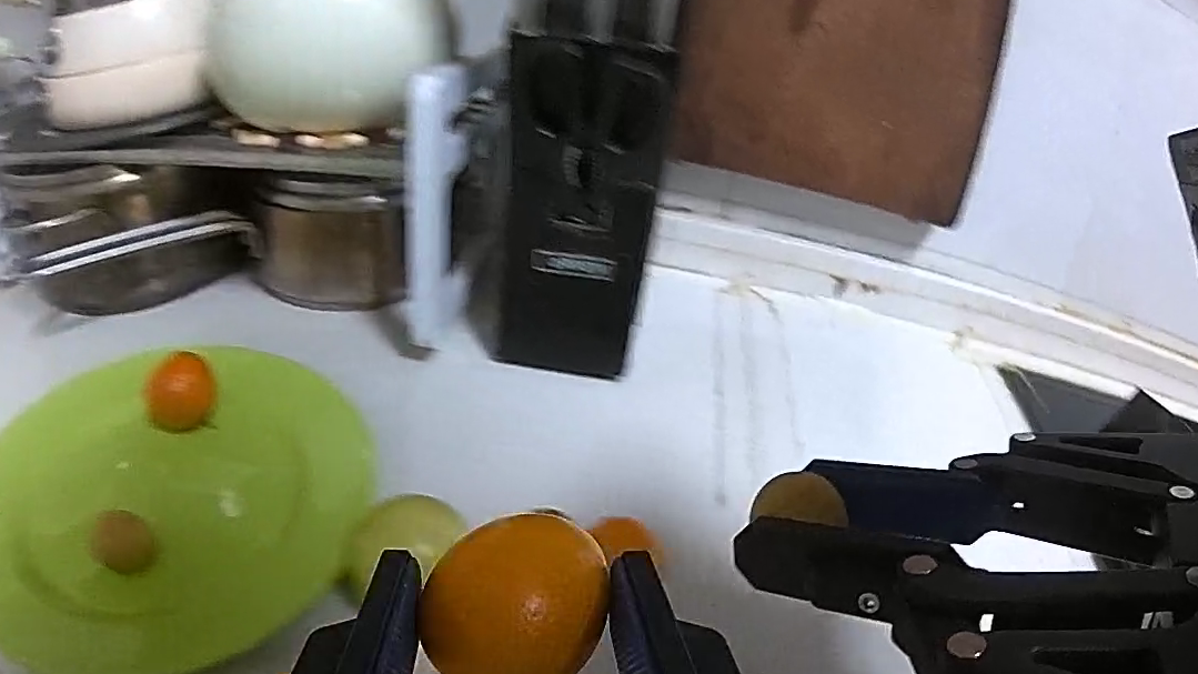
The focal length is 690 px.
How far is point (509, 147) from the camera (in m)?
0.34
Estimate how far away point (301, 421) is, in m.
0.33
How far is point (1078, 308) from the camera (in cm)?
46.7
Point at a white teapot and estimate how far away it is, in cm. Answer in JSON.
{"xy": [333, 4], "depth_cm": 29.5}
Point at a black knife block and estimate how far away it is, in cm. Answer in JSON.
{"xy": [592, 110], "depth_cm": 30.3}
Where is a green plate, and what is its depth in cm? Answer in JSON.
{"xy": [253, 501], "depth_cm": 29.8}
